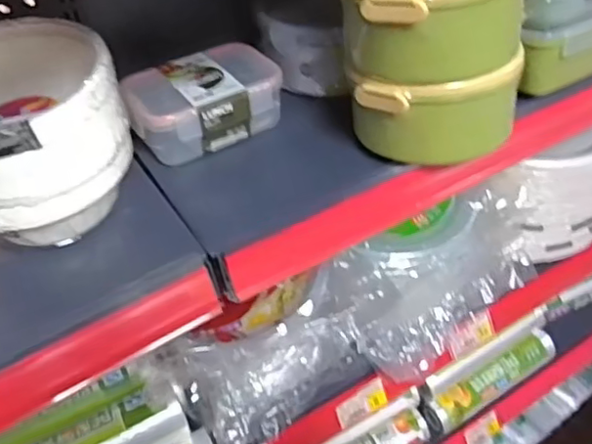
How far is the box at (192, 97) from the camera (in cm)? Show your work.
Endpoints: (132, 128), (282, 76)
Actual size ≈ 16.3 cm
Size in the image = √((282 - 132)² + (128 - 76)²) = 159 px
Focal length ≈ 610 px
Distance from the camera = focal length × actual size / size in the image = 610 × 16.3 / 159 = 62.5 cm
